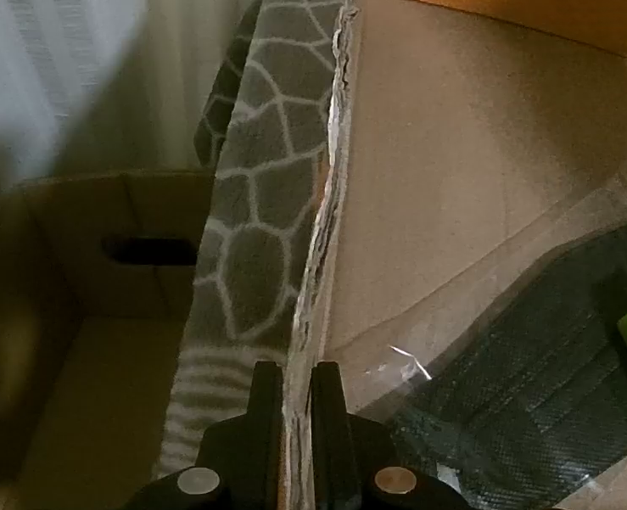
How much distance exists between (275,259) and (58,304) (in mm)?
310

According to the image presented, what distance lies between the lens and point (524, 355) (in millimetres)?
167

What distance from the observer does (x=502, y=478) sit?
14.8cm

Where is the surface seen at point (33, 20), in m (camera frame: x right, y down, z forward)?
(-0.170, -0.143, 0.265)

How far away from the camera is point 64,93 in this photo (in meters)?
0.325

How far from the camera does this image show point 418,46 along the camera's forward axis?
0.228m

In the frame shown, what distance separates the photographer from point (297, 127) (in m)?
0.204

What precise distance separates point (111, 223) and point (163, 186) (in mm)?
59

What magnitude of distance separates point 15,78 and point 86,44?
2.21 inches

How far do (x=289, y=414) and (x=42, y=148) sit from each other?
34.3 cm

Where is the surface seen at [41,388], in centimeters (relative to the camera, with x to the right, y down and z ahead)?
(-22.7, 11.3, 38.7)

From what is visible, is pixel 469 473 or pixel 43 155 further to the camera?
pixel 43 155

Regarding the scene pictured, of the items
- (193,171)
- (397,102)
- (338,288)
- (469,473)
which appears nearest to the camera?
(469,473)

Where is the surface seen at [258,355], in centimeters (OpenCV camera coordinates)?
(-1.7, 3.2, 16.3)

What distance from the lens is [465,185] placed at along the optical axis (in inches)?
7.70

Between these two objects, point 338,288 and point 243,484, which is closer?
point 243,484

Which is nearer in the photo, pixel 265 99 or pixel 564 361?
pixel 564 361

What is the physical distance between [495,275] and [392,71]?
100mm

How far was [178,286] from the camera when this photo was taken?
411 mm

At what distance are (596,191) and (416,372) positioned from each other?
0.117m

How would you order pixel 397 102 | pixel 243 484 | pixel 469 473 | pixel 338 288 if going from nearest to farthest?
pixel 243 484, pixel 469 473, pixel 338 288, pixel 397 102

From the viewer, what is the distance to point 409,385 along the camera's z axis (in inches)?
6.28

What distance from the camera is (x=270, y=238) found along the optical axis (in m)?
0.182
